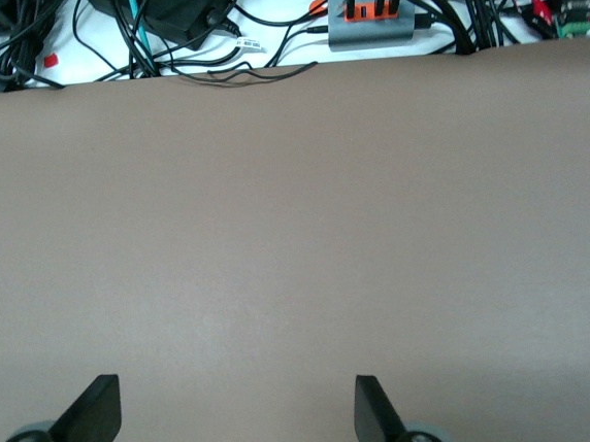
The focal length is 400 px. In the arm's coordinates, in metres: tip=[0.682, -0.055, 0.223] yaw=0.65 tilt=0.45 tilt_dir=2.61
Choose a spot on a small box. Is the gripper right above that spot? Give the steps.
Small box: pixel (368, 22)
Where the gripper would land: (297, 389)
Offset right in the image ≈ 0.100 m
Offset up in the image ≈ 0.383 m
Image right, in the arm's axes = (cos(yaw), sin(yaw)) = (cos(0.65), sin(0.65)) = (0.796, 0.605)
Image up, in the arm's axes = (-sin(yaw), cos(yaw)) = (-0.605, 0.796)
Move = offset right × image right + offset up × image up = 0.100 × (0.796, 0.605) + 0.383 × (-0.605, 0.796) = (-0.152, 0.365) m
Target = tip + move = (0.682, -0.055) + (-0.152, 0.365) = (0.530, 0.310) m
Distance to move = √((-0.152)² + 0.365²) = 0.395 m
Lined up (within 0.02 m)? 0.395 ≥ 0.02, so no
